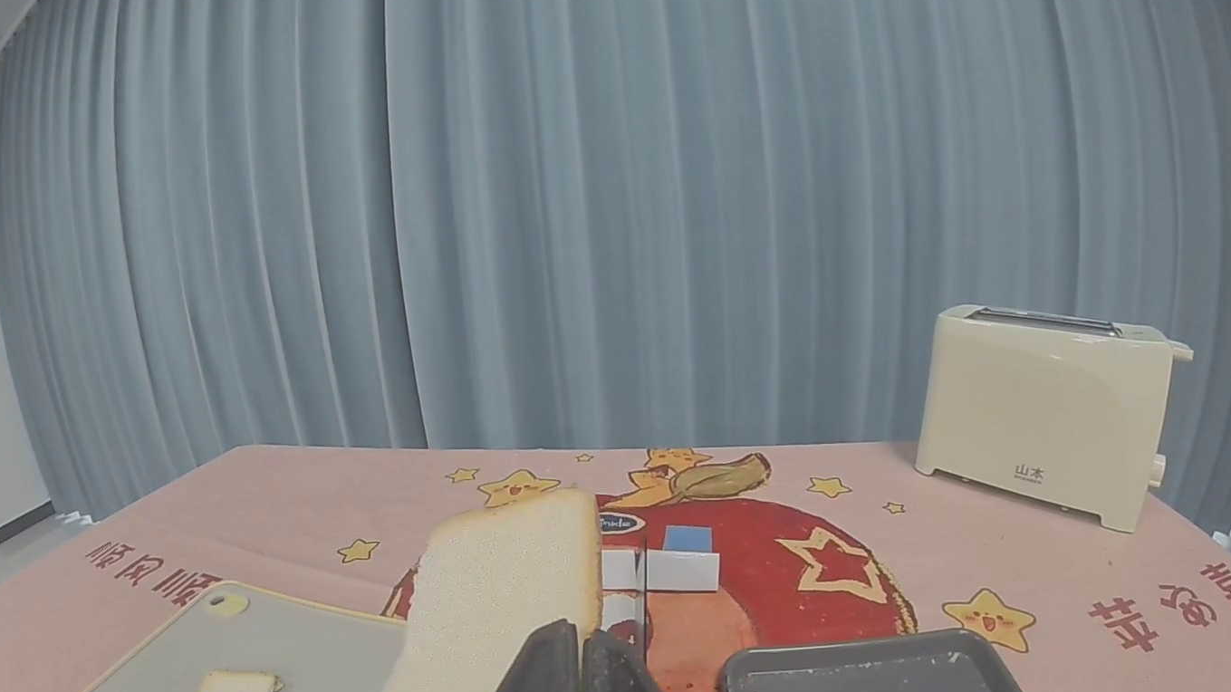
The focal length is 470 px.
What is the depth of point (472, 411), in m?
1.135
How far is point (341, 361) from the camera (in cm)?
115.8
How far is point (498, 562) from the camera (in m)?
0.113
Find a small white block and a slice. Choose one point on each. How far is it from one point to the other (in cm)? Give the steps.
Small white block: at (667, 569), depth: about 30.8 cm
Slice: at (497, 574), depth: about 11.0 cm
Difference across the image: about 10.8 cm
Depth difference = 30.8 - 11.0 = 19.8 cm
Total distance = sqrt(difference across the image^2 + depth difference^2) = sqrt(10.8^2 + 19.8^2) = 22.6 cm
